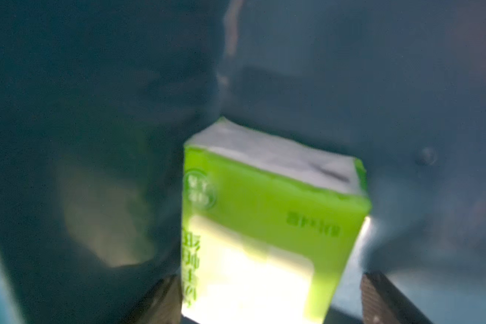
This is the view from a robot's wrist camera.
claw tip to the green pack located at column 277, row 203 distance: 48mm
